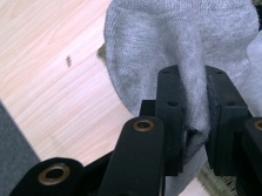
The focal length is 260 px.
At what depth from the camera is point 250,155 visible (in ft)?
0.22

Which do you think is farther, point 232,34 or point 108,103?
point 108,103

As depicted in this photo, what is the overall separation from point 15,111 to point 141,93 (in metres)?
0.28

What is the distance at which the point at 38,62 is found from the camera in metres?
0.38

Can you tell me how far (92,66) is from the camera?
1.167 ft

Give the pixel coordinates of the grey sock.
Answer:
(176, 40)

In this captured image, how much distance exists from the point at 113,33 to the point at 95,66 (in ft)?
0.72

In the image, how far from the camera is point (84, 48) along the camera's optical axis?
0.36 m

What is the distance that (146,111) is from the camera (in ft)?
0.31

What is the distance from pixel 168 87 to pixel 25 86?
327mm

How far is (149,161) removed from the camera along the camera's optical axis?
0.204 feet

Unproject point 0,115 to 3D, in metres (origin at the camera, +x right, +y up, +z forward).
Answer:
(-0.525, -0.070, 1.143)

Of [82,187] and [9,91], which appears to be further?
[9,91]

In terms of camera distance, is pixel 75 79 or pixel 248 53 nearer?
pixel 248 53

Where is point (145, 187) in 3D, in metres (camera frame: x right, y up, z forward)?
(0.003, -0.019, 0.055)

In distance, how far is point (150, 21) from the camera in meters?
0.13

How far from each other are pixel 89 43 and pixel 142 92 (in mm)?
229

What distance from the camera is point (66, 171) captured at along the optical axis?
6.5 centimetres
